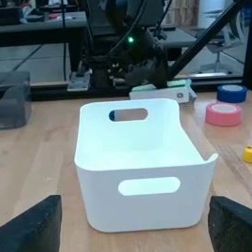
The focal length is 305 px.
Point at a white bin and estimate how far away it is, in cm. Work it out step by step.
Location: (140, 168)
Endpoints: (75, 169), (216, 160)
Apparent size = sqrt((216 - 75)**2 + (169 - 160)**2) = 141 px
Physical size ~ 13.1 cm
Distance = focal length * physical size / apparent size = 305 * 13.1 / 141 = 28.3 cm
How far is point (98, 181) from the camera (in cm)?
28.4
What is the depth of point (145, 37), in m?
0.553
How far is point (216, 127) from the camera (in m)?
0.546
